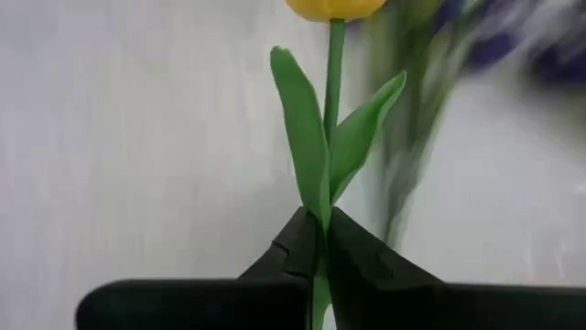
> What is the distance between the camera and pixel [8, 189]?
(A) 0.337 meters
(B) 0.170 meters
B
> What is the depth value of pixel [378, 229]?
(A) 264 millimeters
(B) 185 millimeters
B
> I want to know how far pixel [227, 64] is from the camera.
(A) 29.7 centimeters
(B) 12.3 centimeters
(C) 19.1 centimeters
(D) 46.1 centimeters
C
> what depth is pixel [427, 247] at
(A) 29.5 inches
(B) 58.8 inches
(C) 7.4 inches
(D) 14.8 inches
C
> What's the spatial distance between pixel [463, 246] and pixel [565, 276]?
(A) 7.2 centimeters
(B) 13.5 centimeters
A
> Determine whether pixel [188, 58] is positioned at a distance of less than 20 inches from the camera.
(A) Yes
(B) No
A
